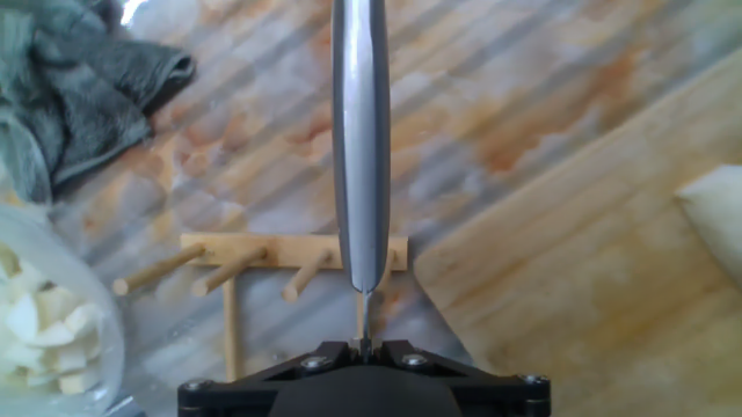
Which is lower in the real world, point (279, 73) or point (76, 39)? Of point (279, 73) and point (76, 39), point (279, 73) is lower.
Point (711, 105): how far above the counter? Relative to the counter, the height of point (711, 105) is 0.016 m.
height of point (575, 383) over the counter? Relative to the counter, the height of point (575, 383) is 0.016 m.
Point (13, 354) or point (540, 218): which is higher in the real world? The one that's higher is point (13, 354).
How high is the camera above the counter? The lens's height over the counter is 0.357 m.
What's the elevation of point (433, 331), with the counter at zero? Point (433, 331) is 0.000 m above the counter.
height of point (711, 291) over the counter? Relative to the counter, the height of point (711, 291) is 0.017 m.
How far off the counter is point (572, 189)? Relative to the counter, the height of point (572, 189) is 0.016 m.
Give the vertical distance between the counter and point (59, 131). Point (59, 131) is 0.016 m above the counter.
